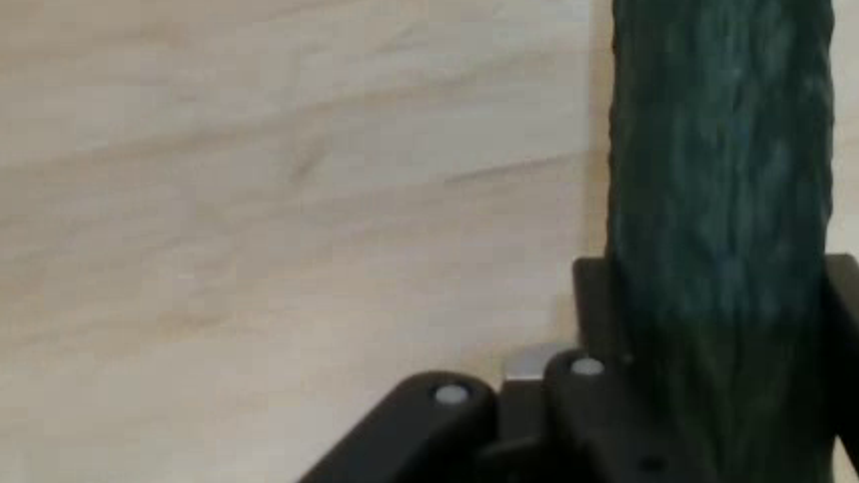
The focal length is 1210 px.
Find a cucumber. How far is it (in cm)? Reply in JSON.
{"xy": [723, 161], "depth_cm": 16.1}
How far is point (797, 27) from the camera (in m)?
0.164
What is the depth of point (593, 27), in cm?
28.4
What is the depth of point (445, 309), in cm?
28.0
